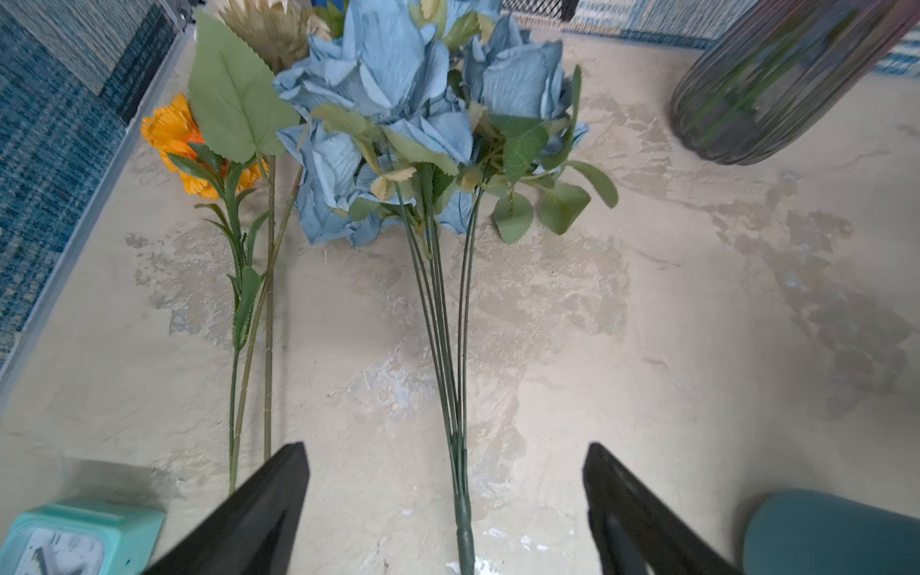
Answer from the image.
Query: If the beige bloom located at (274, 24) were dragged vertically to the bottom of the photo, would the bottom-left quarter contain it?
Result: Yes.
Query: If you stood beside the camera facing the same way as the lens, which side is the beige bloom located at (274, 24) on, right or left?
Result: Left.
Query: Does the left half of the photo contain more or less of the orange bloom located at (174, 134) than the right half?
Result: More.
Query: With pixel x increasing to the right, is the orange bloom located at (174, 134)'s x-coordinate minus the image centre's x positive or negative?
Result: Negative.
